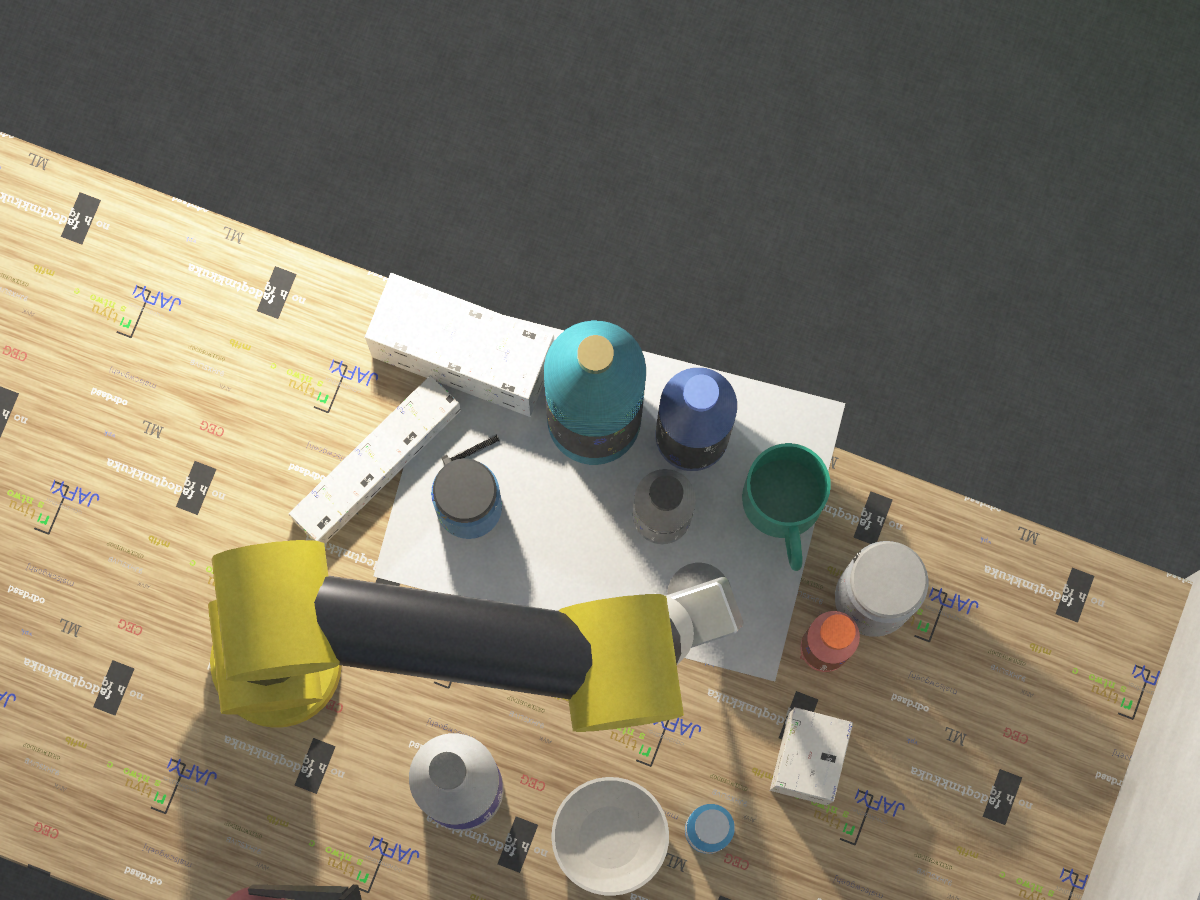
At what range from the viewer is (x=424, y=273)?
12.050ft

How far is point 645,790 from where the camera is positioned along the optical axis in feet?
8.676

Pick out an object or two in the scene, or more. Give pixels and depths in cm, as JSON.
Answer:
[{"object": "box", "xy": [459, 344], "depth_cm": 265.7}]

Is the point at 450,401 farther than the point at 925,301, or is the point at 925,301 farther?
the point at 925,301

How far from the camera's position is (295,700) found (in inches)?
100.77

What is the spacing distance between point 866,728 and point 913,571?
0.195 meters

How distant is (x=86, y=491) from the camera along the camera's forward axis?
107.42 inches

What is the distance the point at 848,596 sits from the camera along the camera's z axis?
259.5 centimetres

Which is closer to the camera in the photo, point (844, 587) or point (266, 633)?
point (266, 633)

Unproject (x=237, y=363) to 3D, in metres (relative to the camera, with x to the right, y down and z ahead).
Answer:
(-0.340, -0.081, 2.749)

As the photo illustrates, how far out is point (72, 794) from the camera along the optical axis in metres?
2.682

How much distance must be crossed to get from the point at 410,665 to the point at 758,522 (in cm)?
49.0

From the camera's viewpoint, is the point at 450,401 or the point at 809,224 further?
the point at 809,224

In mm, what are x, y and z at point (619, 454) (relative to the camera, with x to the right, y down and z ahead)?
(18, 4, 2718)

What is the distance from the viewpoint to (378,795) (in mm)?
2684

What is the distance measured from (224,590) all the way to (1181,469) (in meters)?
1.685

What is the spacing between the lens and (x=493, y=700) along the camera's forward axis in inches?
106.24

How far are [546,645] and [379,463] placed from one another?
42.8 cm
